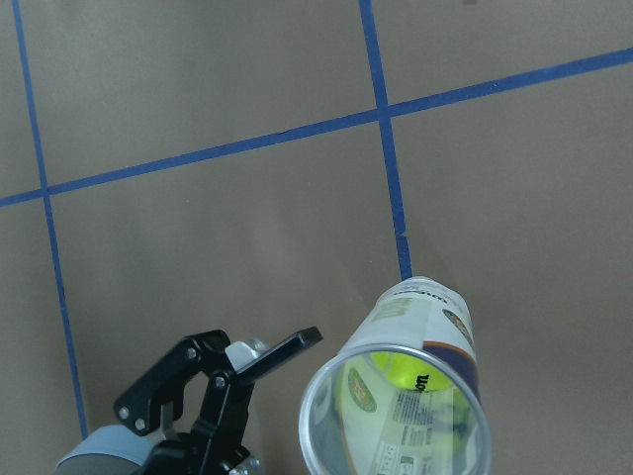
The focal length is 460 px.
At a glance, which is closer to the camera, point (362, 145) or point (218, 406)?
point (218, 406)

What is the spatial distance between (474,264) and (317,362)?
16.6cm

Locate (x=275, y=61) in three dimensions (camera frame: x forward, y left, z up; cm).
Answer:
(41.4, 3.7, 15.8)

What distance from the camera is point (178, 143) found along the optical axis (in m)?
0.457

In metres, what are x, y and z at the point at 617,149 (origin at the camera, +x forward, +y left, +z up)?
(0.327, -0.216, 0.062)

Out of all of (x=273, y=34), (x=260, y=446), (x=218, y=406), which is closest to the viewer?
(x=218, y=406)

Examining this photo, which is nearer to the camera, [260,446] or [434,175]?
[434,175]

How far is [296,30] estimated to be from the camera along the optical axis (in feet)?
1.328

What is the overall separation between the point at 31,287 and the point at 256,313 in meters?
0.304

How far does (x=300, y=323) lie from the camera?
0.426 m

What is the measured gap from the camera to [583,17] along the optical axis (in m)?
0.328

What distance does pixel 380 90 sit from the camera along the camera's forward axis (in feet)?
1.255

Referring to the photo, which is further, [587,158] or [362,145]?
[362,145]

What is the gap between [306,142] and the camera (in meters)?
0.410

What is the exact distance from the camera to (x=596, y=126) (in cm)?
33.0

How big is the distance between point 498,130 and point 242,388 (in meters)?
0.271

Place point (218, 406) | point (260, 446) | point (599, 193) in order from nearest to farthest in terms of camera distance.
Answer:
1. point (218, 406)
2. point (599, 193)
3. point (260, 446)

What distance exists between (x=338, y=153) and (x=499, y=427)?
0.264 meters

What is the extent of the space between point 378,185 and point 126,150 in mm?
274

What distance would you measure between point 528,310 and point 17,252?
0.564 metres

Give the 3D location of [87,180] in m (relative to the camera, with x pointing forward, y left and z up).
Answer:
(0.503, 0.253, 0.061)

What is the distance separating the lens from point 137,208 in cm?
48.1

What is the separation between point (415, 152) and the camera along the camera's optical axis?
37.7 centimetres
